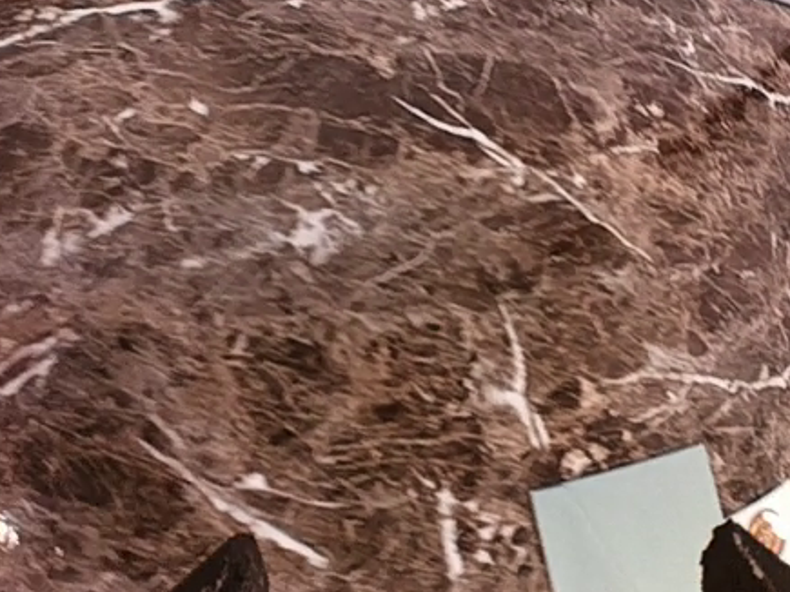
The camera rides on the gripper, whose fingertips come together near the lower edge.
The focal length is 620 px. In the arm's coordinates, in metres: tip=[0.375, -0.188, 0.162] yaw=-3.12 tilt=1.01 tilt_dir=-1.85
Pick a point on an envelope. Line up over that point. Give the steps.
Envelope: at (627, 529)
Going straight down, the gripper lands at: (319, 561)
Gap right in the image: about 0.143 m
Gap up in the image: about 0.013 m
Image right, in the arm's axes = (cos(yaw), sin(yaw)) = (cos(-3.12), sin(-3.12)) = (-1.000, -0.022)
Image up, in the arm's axes = (-sin(yaw), cos(yaw)) = (0.022, -1.000)
Move = gap right * image right + gap up * image up = 0.143 * (-1.000, -0.022) + 0.013 * (0.022, -1.000) = (-0.143, -0.016) m
Goal = tip + move = (0.375, -0.188) + (-0.143, -0.016) = (0.232, -0.204) m
Distance to move = sqrt((-0.143)^2 + (-0.016)^2) = 0.144 m
Lined up already (within 0.02 m)? 0.144 >= 0.02, so no
